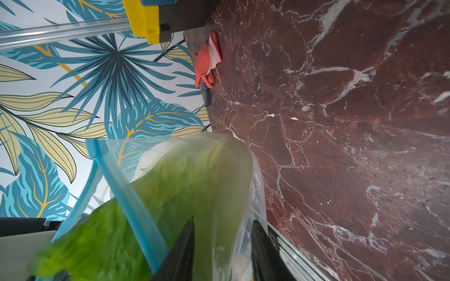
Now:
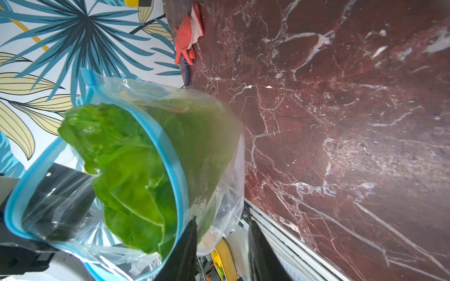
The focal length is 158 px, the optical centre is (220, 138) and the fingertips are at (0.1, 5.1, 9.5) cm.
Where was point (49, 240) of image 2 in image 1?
out of view
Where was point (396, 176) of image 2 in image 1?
out of view
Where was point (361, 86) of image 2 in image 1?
[418, 133]
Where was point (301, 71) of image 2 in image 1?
[332, 107]
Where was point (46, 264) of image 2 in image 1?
out of view
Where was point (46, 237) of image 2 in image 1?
out of view
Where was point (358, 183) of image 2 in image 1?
[419, 246]
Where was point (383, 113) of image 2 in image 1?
out of view
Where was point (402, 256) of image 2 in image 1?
out of view
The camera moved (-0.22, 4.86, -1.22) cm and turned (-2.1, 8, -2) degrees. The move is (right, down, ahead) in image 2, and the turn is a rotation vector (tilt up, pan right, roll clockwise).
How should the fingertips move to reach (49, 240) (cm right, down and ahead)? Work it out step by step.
In image 1: out of view, so can't triangulate
Estimated depth ~ 12.4 cm
Right of the camera ~ -13.5 cm
Down from the camera ~ 7.5 cm
Offset = (right, down, depth) - fingertips = (-13.5, 7.5, 12.4) - (0.1, 5.1, 9.5) = (-13.6, 2.4, 2.9) cm
If I closed now, would that point be between the fingertips? no
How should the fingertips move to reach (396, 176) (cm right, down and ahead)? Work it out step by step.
In image 1: out of view, so can't triangulate
Estimated depth ~ 16.5 cm
Right of the camera ~ 18.4 cm
Down from the camera ~ 3.8 cm
Offset = (right, down, depth) - fingertips = (18.4, 3.8, 16.5) - (0.1, 5.1, 9.5) = (18.3, -1.3, 7.0) cm
If I closed now, would that point be between the fingertips? no
